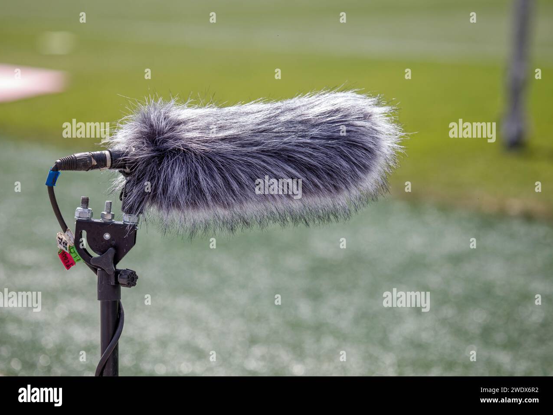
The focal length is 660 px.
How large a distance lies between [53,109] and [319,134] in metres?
13.0

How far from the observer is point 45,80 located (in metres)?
17.0

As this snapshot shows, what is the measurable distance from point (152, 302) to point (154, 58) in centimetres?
1553

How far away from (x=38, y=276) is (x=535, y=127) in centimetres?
972

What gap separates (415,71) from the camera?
1799 centimetres

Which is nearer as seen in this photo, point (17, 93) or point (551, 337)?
point (551, 337)

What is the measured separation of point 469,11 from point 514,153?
19139mm

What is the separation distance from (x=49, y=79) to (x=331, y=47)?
9159 millimetres

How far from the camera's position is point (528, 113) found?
1302 cm

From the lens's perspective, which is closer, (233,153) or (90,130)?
(233,153)

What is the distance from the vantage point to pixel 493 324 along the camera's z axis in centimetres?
557

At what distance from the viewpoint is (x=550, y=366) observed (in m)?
4.88

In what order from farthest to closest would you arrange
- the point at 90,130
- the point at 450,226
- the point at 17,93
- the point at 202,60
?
the point at 202,60 → the point at 17,93 → the point at 90,130 → the point at 450,226

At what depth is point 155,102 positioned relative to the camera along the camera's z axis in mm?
2496

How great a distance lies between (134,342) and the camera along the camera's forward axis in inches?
202

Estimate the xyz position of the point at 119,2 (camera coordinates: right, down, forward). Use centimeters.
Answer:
(-745, -975, 3130)

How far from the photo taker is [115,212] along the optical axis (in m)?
6.61

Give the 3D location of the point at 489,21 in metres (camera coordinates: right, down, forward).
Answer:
(8.25, -7.17, 25.41)

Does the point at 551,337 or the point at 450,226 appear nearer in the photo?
the point at 551,337

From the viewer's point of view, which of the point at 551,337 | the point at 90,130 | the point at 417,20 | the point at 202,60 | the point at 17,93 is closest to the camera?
the point at 551,337

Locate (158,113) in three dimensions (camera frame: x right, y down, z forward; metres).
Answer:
(-0.43, -0.34, 2.37)

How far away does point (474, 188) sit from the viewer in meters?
9.52
